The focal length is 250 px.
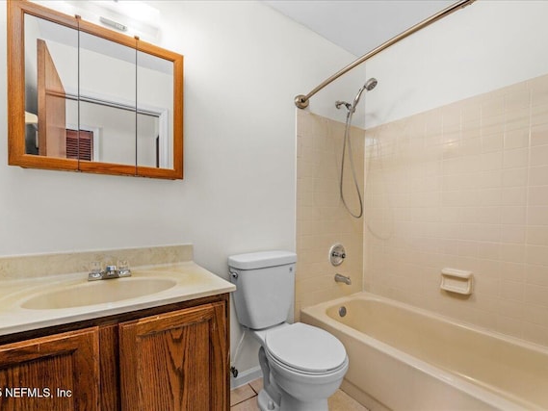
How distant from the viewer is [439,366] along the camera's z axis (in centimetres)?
162

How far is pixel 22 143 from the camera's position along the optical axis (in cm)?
98

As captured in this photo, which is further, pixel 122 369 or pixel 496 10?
pixel 496 10

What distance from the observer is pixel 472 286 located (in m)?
1.60

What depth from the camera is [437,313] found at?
175 cm

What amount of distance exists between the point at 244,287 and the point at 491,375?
148 centimetres

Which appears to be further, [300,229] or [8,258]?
[300,229]

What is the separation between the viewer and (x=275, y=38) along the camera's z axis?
1.70 m

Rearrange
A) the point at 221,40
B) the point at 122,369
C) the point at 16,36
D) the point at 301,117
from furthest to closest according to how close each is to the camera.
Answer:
the point at 301,117 → the point at 221,40 → the point at 16,36 → the point at 122,369

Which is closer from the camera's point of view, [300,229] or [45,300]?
[45,300]

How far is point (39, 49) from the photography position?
40.3 inches

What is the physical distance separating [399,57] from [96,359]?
8.39 ft

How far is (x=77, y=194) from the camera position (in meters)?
1.11

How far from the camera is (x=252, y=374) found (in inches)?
63.6

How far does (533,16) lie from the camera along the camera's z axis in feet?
4.53

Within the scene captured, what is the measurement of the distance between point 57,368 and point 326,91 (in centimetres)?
209

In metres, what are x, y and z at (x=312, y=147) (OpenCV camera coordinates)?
(0.29, -0.43, 1.89)

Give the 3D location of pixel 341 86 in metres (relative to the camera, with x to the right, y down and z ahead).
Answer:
(0.55, -0.97, 2.06)

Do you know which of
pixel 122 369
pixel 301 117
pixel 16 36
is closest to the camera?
pixel 122 369

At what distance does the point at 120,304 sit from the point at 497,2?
246 cm

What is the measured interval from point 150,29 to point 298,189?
1.22 meters

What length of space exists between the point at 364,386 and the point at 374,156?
1660mm

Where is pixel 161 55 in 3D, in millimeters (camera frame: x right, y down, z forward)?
(-557, -744, 1255)
